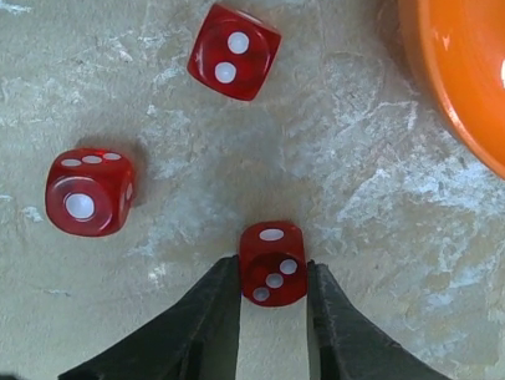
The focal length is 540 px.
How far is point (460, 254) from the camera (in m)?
0.160
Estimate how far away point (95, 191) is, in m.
0.127
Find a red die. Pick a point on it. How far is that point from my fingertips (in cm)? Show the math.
Where the fingertips would meet: pixel (272, 270), depth ~ 14.8 cm
Red die: pixel (236, 44), depth ~ 11.6 cm
Forward = object depth - fingertip depth = 11.6 - 14.8 = -3.2 cm
Right of the fingertips ~ -0.6 cm
Down from the fingertips ~ -5.4 cm
Straight-line distance = sqrt(forward**2 + right**2 + down**2) = sqrt((-3.2)**2 + (-0.6)**2 + (-5.4)**2) = 6.3 cm
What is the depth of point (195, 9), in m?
0.130
